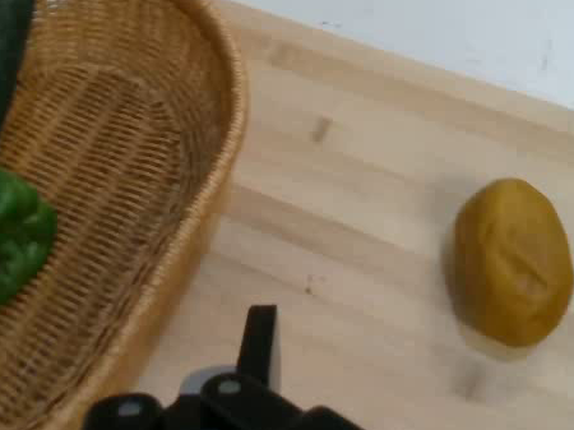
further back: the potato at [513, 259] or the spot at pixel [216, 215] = the spot at pixel [216, 215]
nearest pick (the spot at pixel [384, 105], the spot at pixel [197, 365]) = the spot at pixel [197, 365]
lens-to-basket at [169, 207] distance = 48.0 cm
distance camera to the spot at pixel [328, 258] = 46.5 cm
